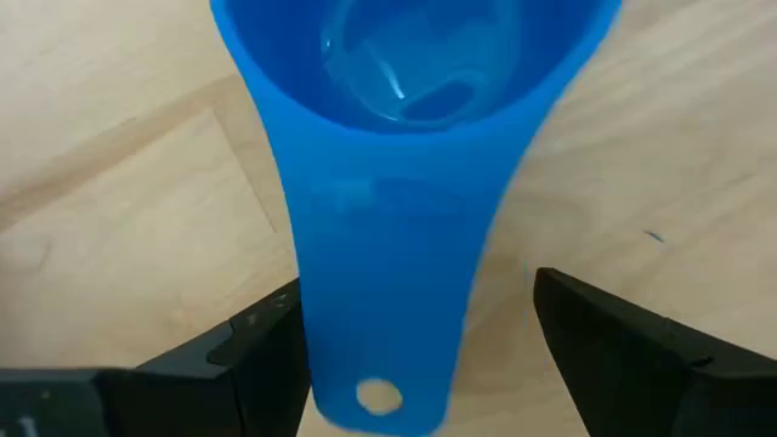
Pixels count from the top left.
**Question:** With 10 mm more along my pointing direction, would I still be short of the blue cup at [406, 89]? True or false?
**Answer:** true

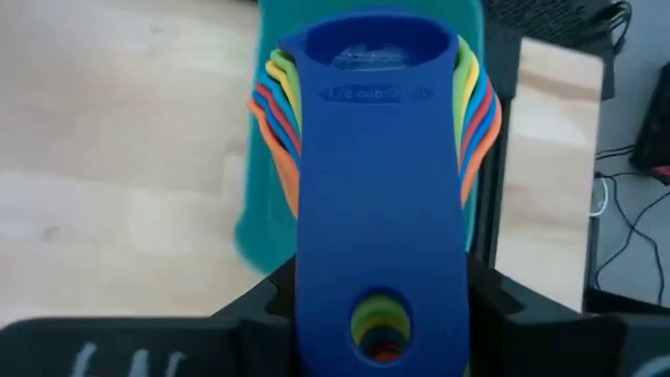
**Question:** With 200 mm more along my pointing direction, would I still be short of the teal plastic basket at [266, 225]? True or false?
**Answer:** false

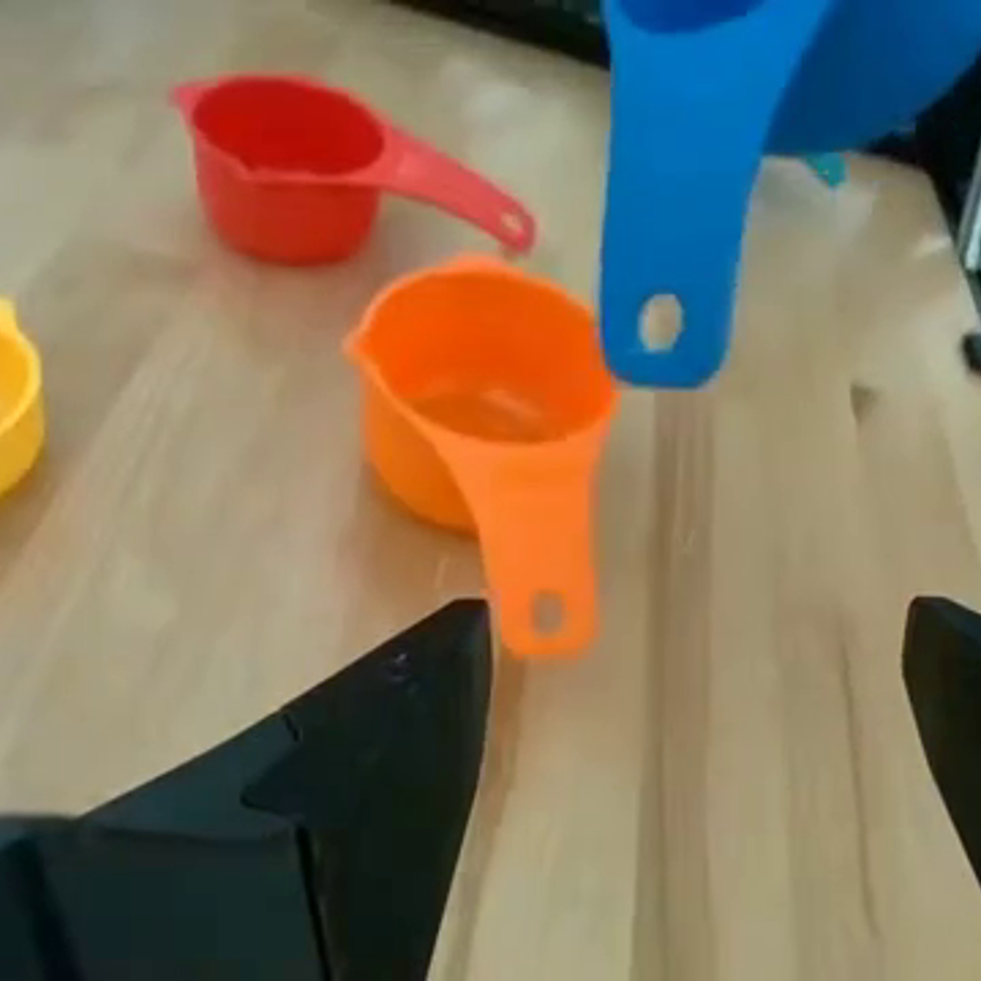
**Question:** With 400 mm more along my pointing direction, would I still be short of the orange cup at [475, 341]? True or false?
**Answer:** false

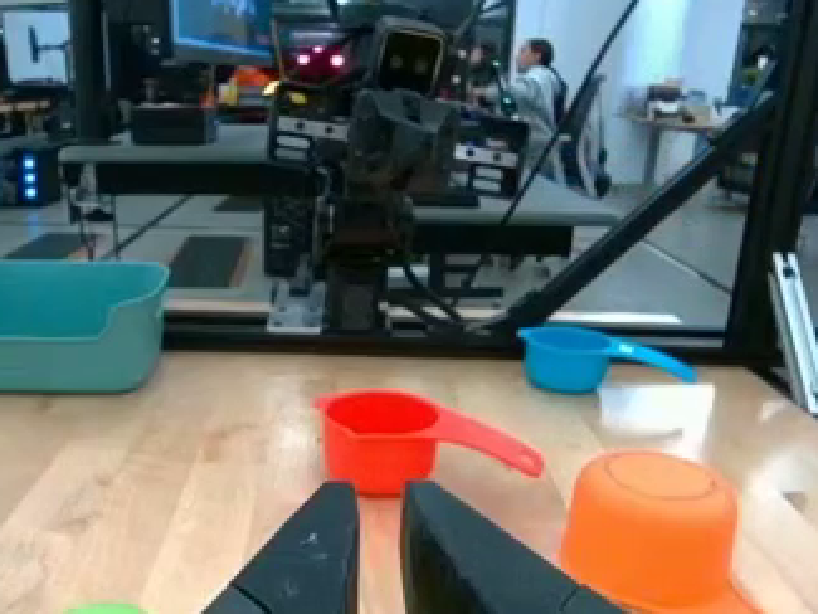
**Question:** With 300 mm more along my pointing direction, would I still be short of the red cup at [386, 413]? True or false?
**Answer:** true

